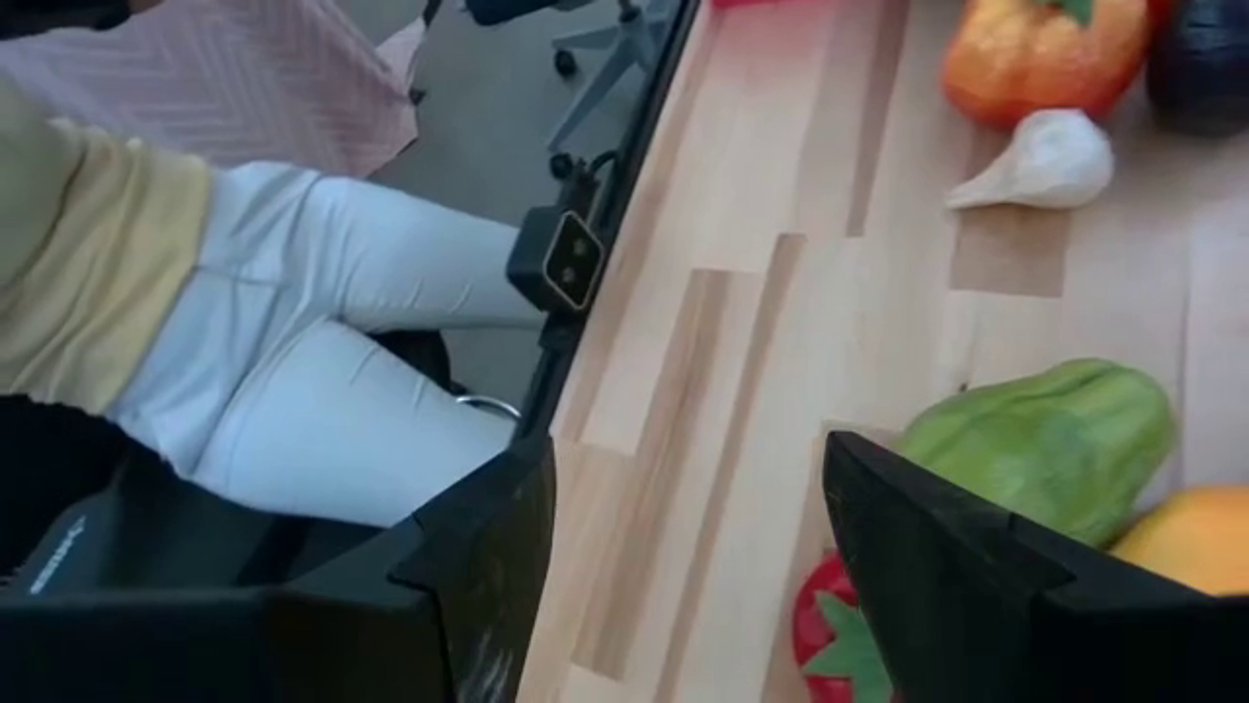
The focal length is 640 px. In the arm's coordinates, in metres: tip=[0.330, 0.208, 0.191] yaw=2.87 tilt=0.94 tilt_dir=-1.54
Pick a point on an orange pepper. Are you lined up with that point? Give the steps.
Orange pepper: at (1039, 57)
Spot straight below the gripper: (813, 592)
Gap right in the image: about 0.127 m
Gap up in the image: about 0.210 m
Image right, in the arm's axes = (cos(yaw), sin(yaw)) = (cos(2.87), sin(2.87)) = (-0.963, 0.268)
Image up, in the arm's axes = (-sin(yaw), cos(yaw)) = (-0.268, -0.963)
Move = gap right * image right + gap up * image up = 0.127 * (-0.963, 0.268) + 0.210 * (-0.268, -0.963) = (-0.179, -0.168) m
Goal = tip + move = (0.330, 0.208) + (-0.179, -0.168) = (0.151, 0.040) m
Distance to move = sqrt((-0.179)^2 + (-0.168)^2) = 0.245 m
Lined up (within 0.02 m)? 0.245 >= 0.02, so no
